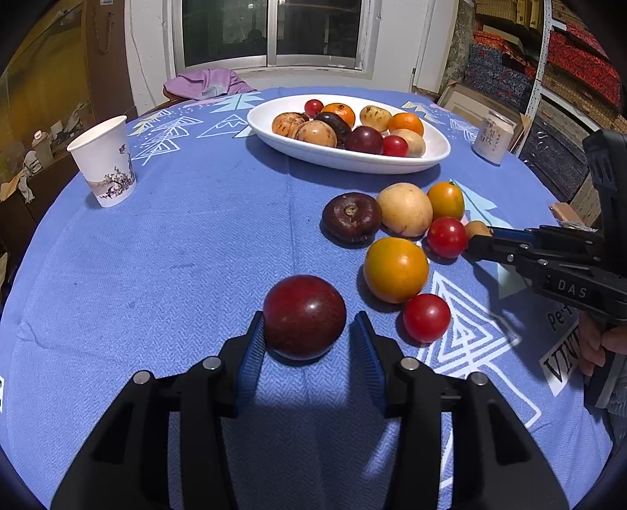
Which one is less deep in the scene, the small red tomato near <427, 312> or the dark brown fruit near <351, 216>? Going with the small red tomato.
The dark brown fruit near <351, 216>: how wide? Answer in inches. That'd be about 1.6 in.
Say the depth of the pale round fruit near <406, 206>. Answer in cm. I'd say 15.9 cm.
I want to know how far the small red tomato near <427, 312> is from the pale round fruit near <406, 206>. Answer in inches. Around 3.2 in, point to point.
